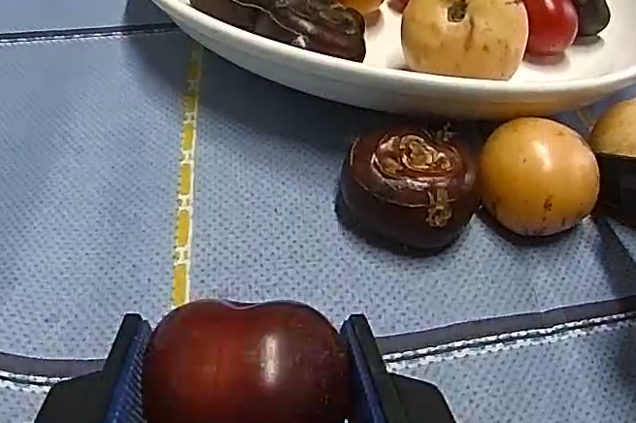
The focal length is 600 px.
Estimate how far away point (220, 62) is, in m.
0.241
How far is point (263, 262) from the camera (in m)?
0.171
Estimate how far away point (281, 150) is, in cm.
20.3
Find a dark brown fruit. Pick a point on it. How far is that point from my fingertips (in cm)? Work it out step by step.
Where the fingertips would meet: at (245, 334), depth: about 13.1 cm
Dark brown fruit: at (408, 190), depth: about 16.3 cm
Forward = object depth - fingertip depth = 16.3 - 13.1 = 3.2 cm
Right of the fingertips: about 4.5 cm
Down from the fingertips: about -3.2 cm
Distance = sqrt(forward^2 + right^2 + down^2) = sqrt(3.2^2 + 4.5^2 + (-3.2)^2) = 6.4 cm
